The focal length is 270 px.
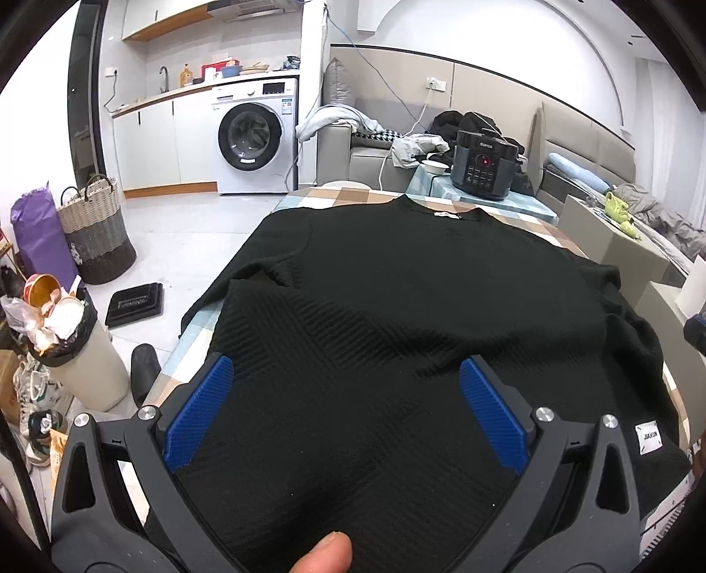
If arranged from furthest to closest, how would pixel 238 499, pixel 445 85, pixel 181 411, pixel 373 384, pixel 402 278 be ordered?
pixel 445 85 → pixel 402 278 → pixel 373 384 → pixel 238 499 → pixel 181 411

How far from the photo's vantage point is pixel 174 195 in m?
2.394

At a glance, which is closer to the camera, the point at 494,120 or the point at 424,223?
the point at 424,223

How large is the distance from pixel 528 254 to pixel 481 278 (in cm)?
18.4

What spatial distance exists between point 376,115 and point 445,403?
2644 millimetres

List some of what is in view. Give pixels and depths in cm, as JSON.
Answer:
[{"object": "black sweater", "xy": [397, 309], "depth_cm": 31.7}, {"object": "checked table", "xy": [344, 194], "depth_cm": 72.5}]

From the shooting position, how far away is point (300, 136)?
163.7 centimetres

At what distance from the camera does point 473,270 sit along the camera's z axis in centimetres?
39.4

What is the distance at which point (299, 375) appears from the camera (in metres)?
0.252

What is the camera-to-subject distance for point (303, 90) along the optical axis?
169.5 centimetres

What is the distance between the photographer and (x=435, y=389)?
0.247 meters

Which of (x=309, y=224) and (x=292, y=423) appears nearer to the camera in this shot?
(x=292, y=423)

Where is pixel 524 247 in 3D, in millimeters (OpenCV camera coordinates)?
(371, -67, 481)

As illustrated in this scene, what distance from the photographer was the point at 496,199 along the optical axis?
1.128 meters

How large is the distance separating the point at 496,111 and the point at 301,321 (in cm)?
315.7

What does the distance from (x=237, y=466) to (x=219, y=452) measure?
20 mm

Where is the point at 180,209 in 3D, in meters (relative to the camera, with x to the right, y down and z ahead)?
(-1.503, -0.633, 2.101)

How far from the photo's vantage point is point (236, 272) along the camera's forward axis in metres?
0.354
